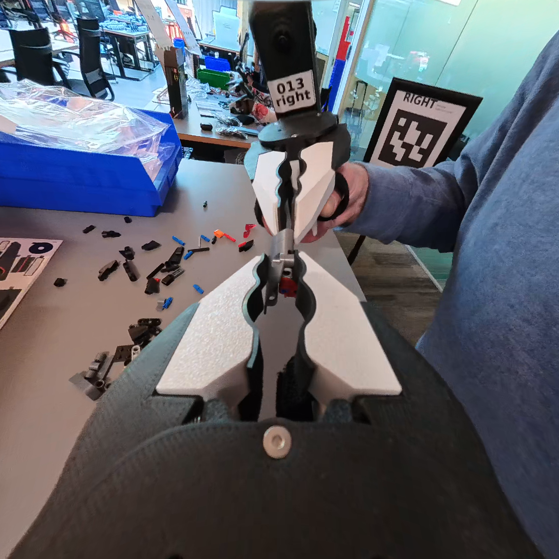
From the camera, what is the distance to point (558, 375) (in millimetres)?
148

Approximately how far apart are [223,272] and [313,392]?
28.2cm

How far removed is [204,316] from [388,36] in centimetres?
401.0

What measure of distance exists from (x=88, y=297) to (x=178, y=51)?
178.2cm

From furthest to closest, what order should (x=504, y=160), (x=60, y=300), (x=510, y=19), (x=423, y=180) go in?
(x=510, y=19) > (x=423, y=180) > (x=60, y=300) > (x=504, y=160)

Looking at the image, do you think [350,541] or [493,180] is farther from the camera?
[493,180]

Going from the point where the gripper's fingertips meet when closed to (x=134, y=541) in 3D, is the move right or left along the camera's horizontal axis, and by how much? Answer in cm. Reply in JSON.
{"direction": "left", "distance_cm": 2.3}

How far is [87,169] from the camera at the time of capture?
1.039ft

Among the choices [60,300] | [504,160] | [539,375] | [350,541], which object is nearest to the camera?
[350,541]

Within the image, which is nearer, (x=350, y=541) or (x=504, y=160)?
(x=350, y=541)

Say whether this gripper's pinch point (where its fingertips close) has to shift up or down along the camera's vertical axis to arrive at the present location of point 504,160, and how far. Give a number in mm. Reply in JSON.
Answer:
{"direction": "up", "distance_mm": 101}

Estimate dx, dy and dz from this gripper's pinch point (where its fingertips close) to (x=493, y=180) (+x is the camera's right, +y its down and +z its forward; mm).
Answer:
(216, -84, 85)

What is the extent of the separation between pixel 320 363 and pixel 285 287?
68mm

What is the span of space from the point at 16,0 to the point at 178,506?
792.7 cm

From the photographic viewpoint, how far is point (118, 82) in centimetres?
400.8

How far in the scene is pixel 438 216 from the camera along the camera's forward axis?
0.305m

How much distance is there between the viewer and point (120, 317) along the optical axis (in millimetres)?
265

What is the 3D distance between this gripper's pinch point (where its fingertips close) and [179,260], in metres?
0.230

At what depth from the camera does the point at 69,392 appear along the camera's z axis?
0.210 meters

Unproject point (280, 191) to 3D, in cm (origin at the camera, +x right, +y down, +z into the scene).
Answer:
(0.1, -6.4, 17.0)

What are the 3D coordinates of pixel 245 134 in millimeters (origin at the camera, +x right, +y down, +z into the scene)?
(-221, -945, 1527)

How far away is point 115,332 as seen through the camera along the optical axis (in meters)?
0.253

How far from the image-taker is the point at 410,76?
2378 millimetres

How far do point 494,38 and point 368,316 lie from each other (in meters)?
2.706

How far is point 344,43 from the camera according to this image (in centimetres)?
376.9

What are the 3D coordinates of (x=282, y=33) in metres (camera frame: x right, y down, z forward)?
(0.002, -0.180, 0.171)

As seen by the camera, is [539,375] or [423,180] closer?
[539,375]
